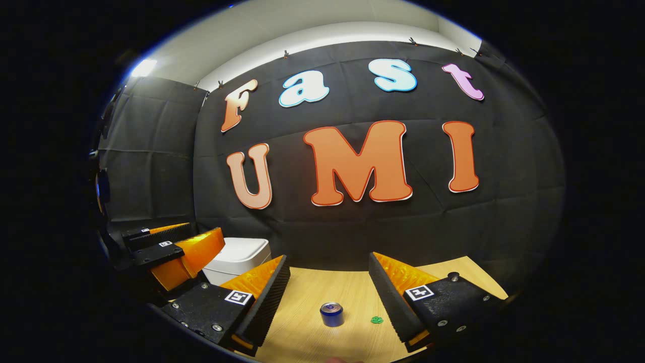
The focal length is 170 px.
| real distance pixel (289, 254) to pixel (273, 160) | 0.496 metres. |
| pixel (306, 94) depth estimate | 0.603 metres. |
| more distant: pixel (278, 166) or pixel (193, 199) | Pixel (193, 199). |
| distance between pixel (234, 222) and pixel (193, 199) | 0.365 metres. |
